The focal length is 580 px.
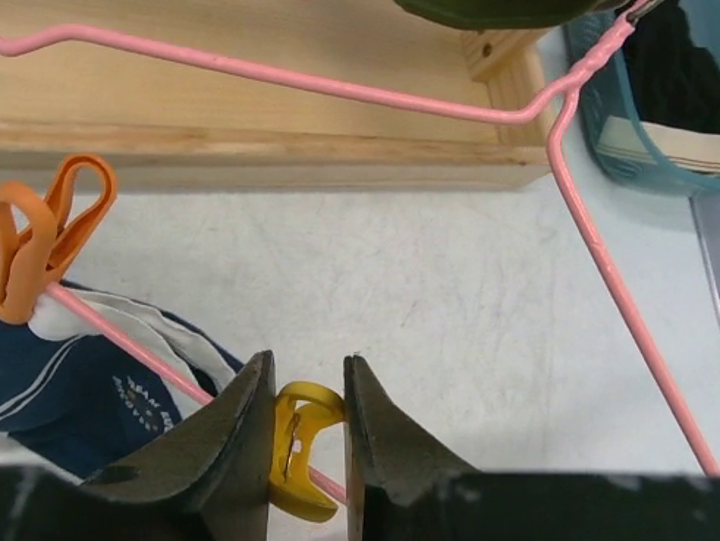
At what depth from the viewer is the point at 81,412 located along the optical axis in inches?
10.10

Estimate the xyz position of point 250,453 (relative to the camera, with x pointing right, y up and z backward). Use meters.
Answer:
(-0.016, -0.027, -0.082)

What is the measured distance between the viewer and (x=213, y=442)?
8.6cm

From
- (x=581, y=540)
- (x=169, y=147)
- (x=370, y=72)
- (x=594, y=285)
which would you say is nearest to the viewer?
(x=581, y=540)

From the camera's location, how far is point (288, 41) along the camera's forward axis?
0.417 meters

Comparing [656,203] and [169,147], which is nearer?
[169,147]

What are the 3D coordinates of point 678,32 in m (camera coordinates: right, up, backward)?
(0.314, 0.235, -0.591)

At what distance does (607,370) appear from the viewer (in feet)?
1.647

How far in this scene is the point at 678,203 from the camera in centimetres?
62.0

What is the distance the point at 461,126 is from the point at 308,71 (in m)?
0.136

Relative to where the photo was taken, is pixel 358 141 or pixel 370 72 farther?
pixel 370 72

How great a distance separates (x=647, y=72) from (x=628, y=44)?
3.0 cm

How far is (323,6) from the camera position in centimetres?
44.2

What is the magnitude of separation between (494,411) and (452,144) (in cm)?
19.7

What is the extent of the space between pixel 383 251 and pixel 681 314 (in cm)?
34.2

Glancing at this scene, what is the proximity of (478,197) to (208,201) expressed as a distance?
224 millimetres

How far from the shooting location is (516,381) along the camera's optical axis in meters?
0.448

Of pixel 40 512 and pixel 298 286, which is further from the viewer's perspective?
pixel 298 286

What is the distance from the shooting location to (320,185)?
39.8 cm

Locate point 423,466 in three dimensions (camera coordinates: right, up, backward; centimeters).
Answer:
(0.9, -2.7, -7.8)

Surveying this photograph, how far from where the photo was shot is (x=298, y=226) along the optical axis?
38.8cm

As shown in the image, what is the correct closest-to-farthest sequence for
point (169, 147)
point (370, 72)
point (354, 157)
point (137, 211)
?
1. point (169, 147)
2. point (137, 211)
3. point (354, 157)
4. point (370, 72)

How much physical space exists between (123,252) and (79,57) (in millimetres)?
121
